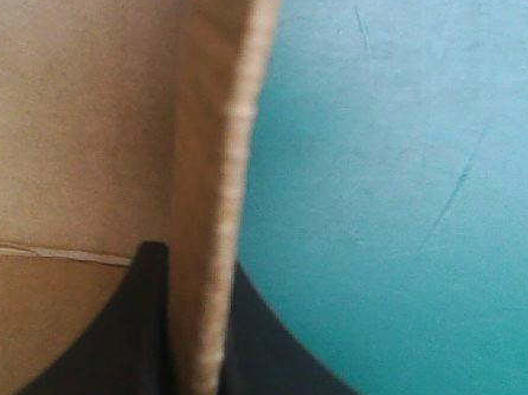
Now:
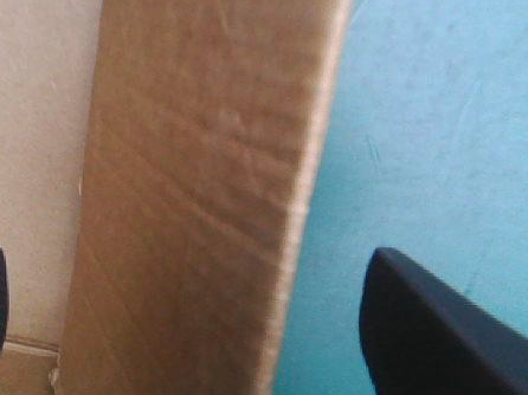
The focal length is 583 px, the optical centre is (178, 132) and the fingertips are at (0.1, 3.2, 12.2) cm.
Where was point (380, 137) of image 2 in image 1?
[369, 7]
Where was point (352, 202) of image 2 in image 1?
[338, 83]
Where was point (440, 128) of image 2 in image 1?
out of view
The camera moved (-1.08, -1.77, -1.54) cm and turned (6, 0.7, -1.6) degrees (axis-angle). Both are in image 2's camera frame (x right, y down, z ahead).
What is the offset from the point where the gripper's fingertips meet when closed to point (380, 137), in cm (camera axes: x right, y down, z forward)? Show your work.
Same point in image 1: (369, 7)
Lens distortion: small
With the camera's turn undone = (369, 7) rotated by (-6, -0.7, 1.6) degrees = (361, 75)
Shift in y = 75 - 137 = -62 px
Pixels from centre = 75 - 132 = -57 px
Depth = (focal length * move down - pixels from centre * move ahead) / shift = (583 * (-1.77) - (-57) * (-1.54)) / (-62) = (-1031.91 - 87.78) / (-62) = -1119.69 / (-62) = 18.1 cm
Right of the camera = (x - centre x) * depth / focal length = (380 - 178) * 18.1 / 583 = 6.3 cm
Down from the camera = (y - centre y) * depth / focal length = (137 - 132) * 18.1 / 583 = 0.2 cm
From the fingertips = (right, down, depth) - fingertips = (6.3, 0.2, 18.1) - (0.1, 3.2, 12.2) = (6.2, -3.0, 5.9) cm
If I closed now, would that point be between the fingertips? no
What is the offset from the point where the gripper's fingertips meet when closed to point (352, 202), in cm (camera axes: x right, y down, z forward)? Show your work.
Same point in image 1: (338, 83)
Lens distortion: small
With the camera's turn undone = (338, 83) rotated by (-6, -0.7, 1.6) degrees = (330, 149)
Shift in y = 149 - 202 = -53 px
Pixels from centre = 149 - 132 = 17 px
Depth = (focal length * move down - pixels from centre * move ahead) / shift = (583 * (-1.77) - 17 * (-1.54)) / (-53) = (-1031.91 - (-26.18)) / (-53) = -1005.73 / (-53) = 19.0 cm
Right of the camera = (x - centre x) * depth / focal length = (352 - 178) * 19.0 / 583 = 5.7 cm
Down from the camera = (y - centre y) * depth / focal length = (202 - 132) * 19.0 / 583 = 2.3 cm
From the fingertips = (right, down, depth) - fingertips = (5.7, 2.3, 19.0) - (0.1, 3.2, 12.2) = (5.6, -0.9, 6.8) cm
If I closed now, would that point be between the fingertips? no
